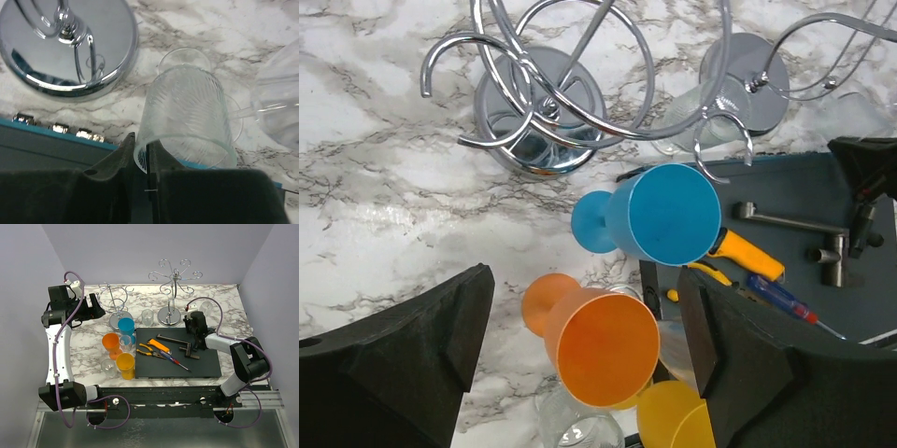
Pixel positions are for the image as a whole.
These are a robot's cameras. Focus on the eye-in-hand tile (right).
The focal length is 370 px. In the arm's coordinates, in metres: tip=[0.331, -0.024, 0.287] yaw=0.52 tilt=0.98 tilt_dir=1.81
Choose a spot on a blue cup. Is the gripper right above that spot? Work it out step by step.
Blue cup: pixel (673, 214)
Spot straight below the gripper: (502, 257)
Gap right in the picture ≈ 0.143 m
Gap up in the picture ≈ 0.042 m
Picture right, in the arm's axes = (cos(yaw), sin(yaw)) = (cos(0.52), sin(0.52)) = (0.868, 0.497)
Picture up, in the arm's axes = (-sin(yaw), cos(yaw)) = (-0.497, 0.868)
Move = gap right * picture right + gap up * picture up = 0.143 * (0.868, 0.497) + 0.042 * (-0.497, 0.868) = (0.103, 0.108) m
New position = tip + move = (0.331, -0.024) + (0.103, 0.108) = (0.434, 0.084) m
Distance to move = sqrt(0.103^2 + 0.108^2) = 0.149 m
Lined up (within 0.02 m)? 0.149 >= 0.02, so no
